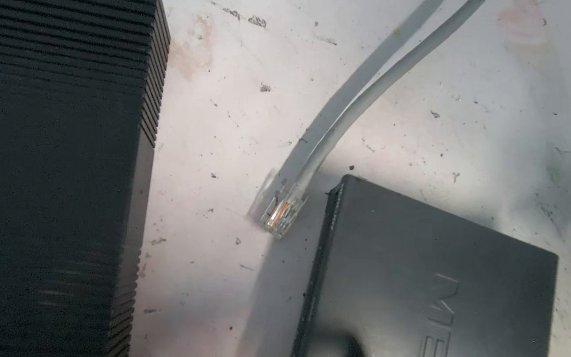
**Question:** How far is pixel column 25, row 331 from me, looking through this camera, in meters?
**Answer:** 0.081 m from the camera.

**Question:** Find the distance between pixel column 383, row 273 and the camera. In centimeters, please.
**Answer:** Depth: 11.3 cm.

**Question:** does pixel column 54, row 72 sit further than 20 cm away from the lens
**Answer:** No

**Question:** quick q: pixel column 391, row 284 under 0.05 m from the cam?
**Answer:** No

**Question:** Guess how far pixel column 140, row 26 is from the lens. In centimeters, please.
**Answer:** Estimated at 11.4 cm.

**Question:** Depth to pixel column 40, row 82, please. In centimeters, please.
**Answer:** Looks like 10.0 cm.

